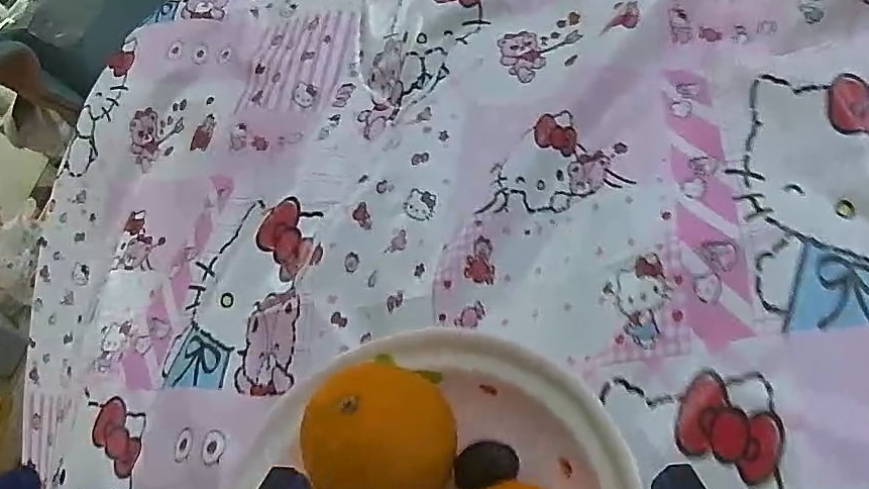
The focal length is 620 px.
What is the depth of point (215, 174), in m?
0.417
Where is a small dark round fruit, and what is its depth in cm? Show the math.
Position in the image: (485, 464)
Edge pixels: (453, 476), (514, 453)
Span in the image = sqrt((514 - 453)^2 + (476 - 453)^2) = 65 px
True span: about 2.6 cm
Depth = focal length * true span / span in the image = 620 * 2.6 / 65 = 24.8 cm
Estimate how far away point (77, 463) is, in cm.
31.2
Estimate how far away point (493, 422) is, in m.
0.249
